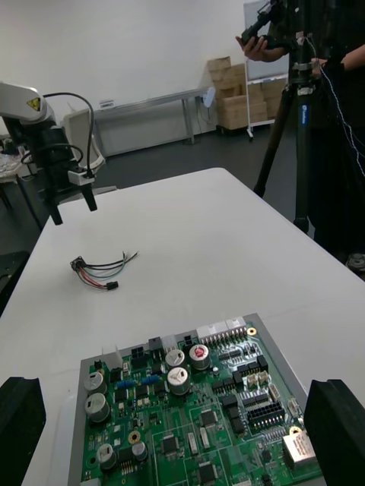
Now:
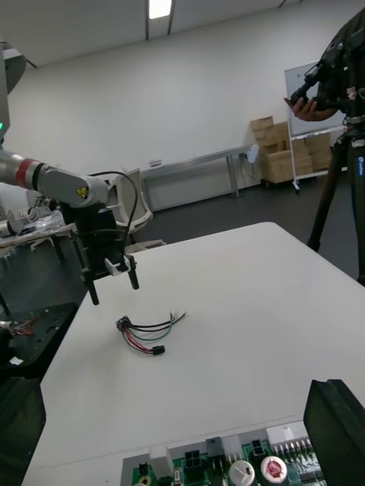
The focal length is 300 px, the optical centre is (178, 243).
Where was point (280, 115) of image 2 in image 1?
[238, 56]
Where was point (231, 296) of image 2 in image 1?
[180, 236]
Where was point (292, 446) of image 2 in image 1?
[215, 338]
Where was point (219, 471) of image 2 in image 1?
[158, 360]
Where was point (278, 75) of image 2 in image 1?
[238, 9]
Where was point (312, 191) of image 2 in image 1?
[264, 139]
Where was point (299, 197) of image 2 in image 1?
[252, 144]
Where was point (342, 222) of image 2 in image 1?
[290, 171]
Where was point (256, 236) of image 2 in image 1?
[206, 181]
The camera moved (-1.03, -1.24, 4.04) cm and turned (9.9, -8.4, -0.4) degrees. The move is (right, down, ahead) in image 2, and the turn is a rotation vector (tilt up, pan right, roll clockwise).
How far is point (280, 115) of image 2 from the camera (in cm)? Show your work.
Match in image 1: (238, 56)
Lens distortion: small
With the camera's turn undone = (238, 56) rotated by (-9.9, 8.4, 0.4) degrees = (279, 117)
Shift in y = 117 − 115 = 2 px, too small to triangulate
Depth by eye ≈ 484.3 cm
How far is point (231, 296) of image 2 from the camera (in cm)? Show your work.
Match in image 1: (180, 236)
Lens distortion: small
With the camera's turn undone = (180, 236) rotated by (-9.9, 8.4, 0.4) degrees = (225, 289)
Shift in y = 289 − 296 = -7 px, too small to triangulate
Depth by eye ≈ 74.5 cm
